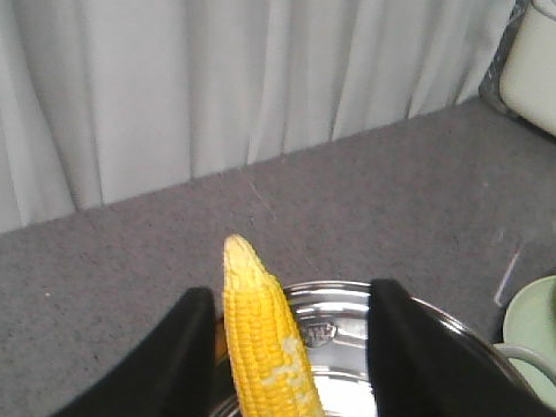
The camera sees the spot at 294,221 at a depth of 64.3 cm.
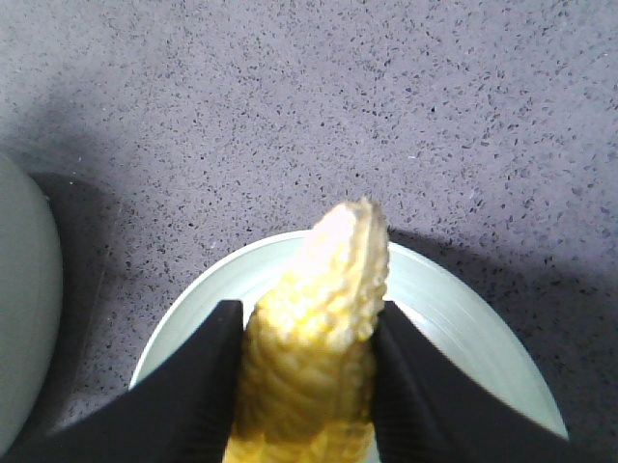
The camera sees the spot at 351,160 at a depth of 24.6 cm.
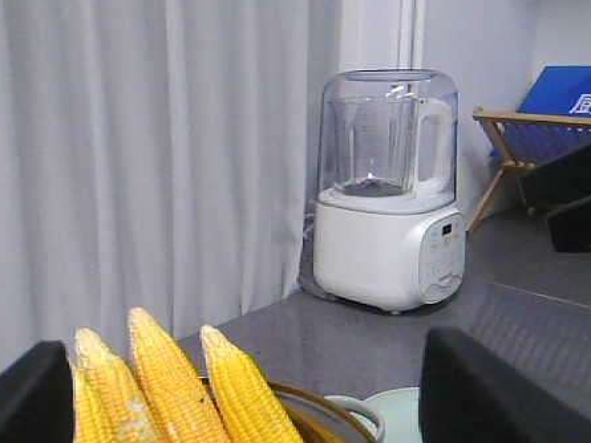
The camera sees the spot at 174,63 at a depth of 83.2 cm.
